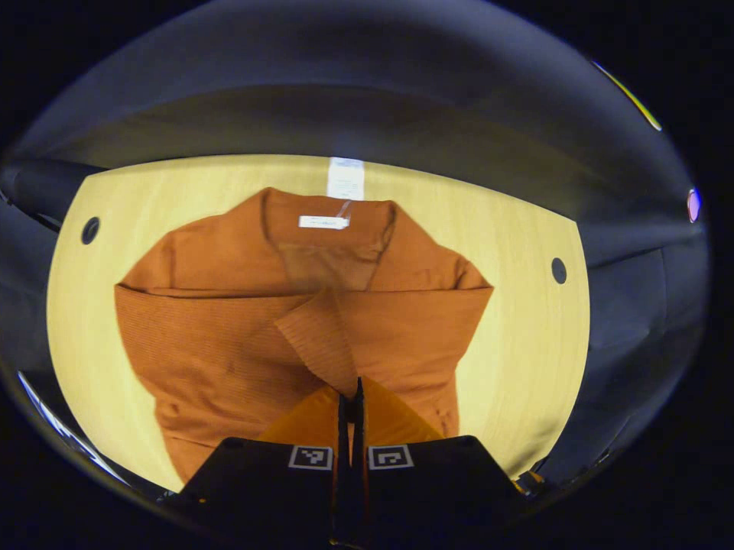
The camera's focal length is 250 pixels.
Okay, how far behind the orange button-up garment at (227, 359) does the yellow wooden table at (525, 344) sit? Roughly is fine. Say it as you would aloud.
Nine centimetres.
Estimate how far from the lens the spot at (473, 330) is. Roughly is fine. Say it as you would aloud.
Twenty-eight centimetres.
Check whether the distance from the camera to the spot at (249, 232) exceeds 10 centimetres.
Yes.
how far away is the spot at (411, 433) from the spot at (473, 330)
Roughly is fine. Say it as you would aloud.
Twenty-three centimetres.
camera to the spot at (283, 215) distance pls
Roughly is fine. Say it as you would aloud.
Twenty-seven centimetres.
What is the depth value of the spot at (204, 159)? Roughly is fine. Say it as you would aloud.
Twenty-six centimetres.
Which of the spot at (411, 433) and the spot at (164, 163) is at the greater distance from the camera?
The spot at (164, 163).
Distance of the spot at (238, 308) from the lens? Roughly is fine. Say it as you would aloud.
Twenty-three centimetres.
